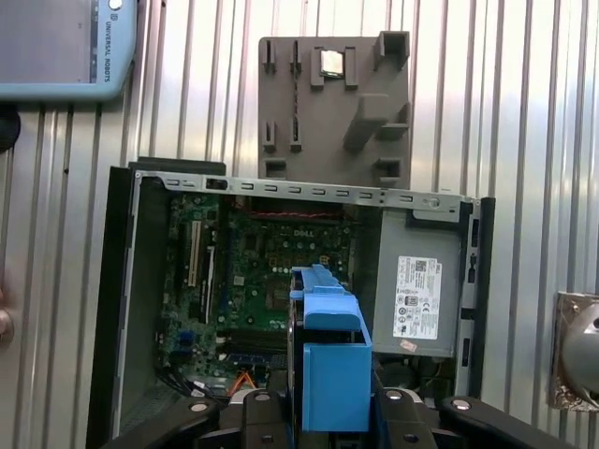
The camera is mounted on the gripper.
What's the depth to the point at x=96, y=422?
Its depth is about 337 mm.
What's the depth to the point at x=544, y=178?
Its depth is about 518 mm.
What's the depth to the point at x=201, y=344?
Its depth is about 493 mm.
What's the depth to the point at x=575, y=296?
Its depth is about 506 mm.
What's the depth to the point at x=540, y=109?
Its depth is about 521 mm.
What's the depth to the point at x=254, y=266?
Its depth is about 495 mm.
